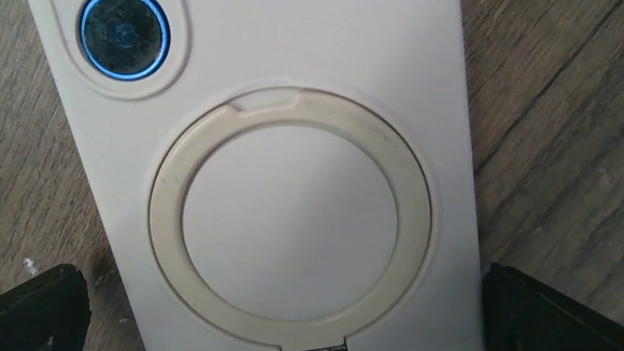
Question: Work out how the tool tip must move in its own frame to touch the phone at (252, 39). Measure in cm.
Answer: left 0.6 cm, up 5.6 cm, forward 0.3 cm

